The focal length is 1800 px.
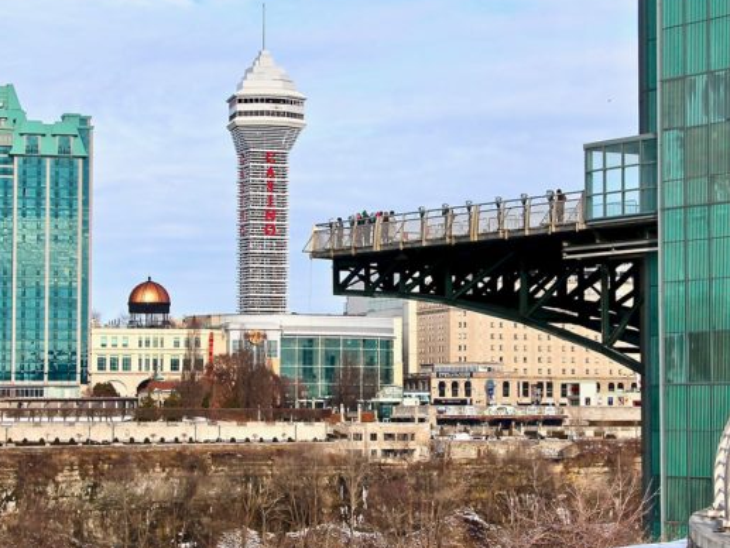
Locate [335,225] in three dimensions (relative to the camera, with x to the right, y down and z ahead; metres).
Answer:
(-0.94, -1.54, 57.02)

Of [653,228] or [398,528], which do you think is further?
[398,528]

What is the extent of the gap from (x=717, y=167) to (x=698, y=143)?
2.63 ft

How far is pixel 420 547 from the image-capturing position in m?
56.6

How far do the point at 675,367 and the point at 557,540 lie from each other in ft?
16.9

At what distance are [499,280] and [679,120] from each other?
54.4 ft

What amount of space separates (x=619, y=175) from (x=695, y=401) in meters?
6.02

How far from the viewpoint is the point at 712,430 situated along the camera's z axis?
43180mm

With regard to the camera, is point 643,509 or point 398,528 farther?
point 398,528

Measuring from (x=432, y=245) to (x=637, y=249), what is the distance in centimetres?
900

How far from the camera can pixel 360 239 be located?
5593 cm

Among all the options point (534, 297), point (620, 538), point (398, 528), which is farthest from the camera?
point (398, 528)

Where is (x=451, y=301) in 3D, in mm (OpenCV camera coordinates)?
(2632, 840, 55105)

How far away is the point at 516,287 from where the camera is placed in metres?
57.3

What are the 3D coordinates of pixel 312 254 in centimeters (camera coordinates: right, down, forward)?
(-164, -60, 5664)

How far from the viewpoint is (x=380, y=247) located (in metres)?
54.7

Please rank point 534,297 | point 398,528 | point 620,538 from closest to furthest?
point 620,538 < point 534,297 < point 398,528

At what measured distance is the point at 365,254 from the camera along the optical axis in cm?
5635

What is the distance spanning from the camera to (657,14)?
43.8 m

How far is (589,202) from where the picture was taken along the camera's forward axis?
46363mm

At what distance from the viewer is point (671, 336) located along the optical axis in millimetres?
43983

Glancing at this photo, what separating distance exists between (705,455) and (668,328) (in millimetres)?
3179
